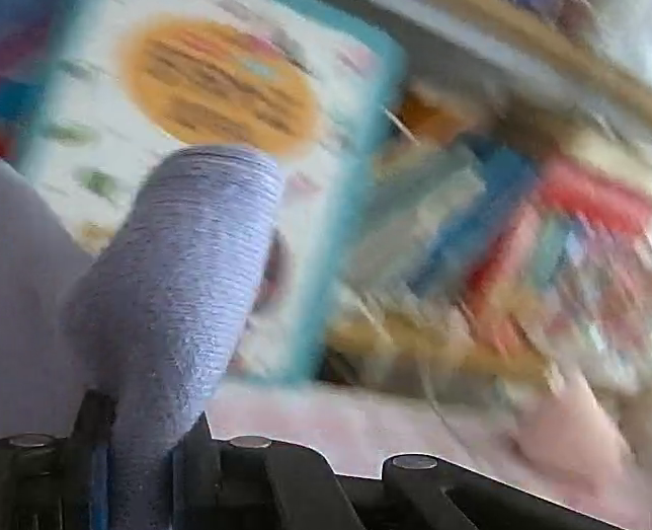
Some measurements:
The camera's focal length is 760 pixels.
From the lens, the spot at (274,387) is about 54 cm away.
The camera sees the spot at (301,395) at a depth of 54 cm.
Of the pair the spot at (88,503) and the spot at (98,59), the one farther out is the spot at (98,59).
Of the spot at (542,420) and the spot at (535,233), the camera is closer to the spot at (542,420).
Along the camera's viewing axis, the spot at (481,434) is 64 cm out.
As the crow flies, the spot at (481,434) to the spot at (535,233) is 22 cm.
